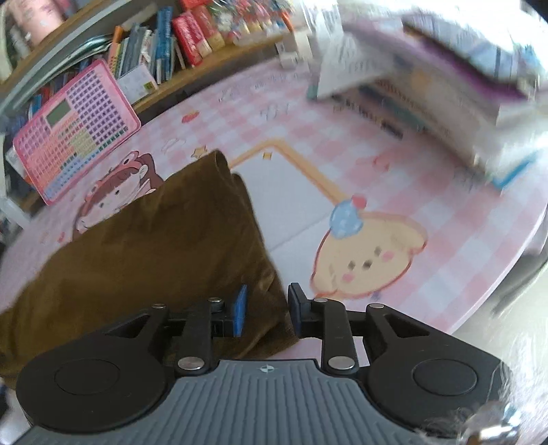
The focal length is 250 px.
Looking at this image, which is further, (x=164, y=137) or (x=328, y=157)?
(x=164, y=137)

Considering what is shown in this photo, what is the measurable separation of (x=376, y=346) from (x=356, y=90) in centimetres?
36.8

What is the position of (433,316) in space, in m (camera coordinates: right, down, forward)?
(0.123, 0.064, 0.151)

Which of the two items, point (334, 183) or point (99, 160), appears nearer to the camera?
point (334, 183)

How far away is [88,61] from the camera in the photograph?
15.45 inches

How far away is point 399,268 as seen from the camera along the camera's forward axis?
18.0 centimetres

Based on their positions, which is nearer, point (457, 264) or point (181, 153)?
point (457, 264)

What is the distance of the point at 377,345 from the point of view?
0.068 meters

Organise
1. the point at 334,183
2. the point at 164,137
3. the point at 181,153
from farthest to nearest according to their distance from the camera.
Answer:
the point at 164,137 > the point at 181,153 > the point at 334,183

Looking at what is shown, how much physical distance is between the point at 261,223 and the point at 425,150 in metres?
0.198

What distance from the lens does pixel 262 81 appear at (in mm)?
435

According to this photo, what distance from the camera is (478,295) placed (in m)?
0.143

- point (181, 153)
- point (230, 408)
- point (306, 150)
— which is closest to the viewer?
point (230, 408)

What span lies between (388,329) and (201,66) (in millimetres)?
633

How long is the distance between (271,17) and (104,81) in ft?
1.382

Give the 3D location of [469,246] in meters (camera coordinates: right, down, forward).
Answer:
(0.172, 0.016, 0.166)

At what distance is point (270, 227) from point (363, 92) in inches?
9.98

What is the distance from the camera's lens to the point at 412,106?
24.4cm

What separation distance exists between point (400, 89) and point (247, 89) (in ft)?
0.947

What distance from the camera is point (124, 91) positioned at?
469 mm

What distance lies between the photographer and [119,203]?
348 mm

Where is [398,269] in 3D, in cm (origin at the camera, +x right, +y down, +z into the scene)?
(10.3, 3.2, 17.9)

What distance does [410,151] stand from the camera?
24.0cm
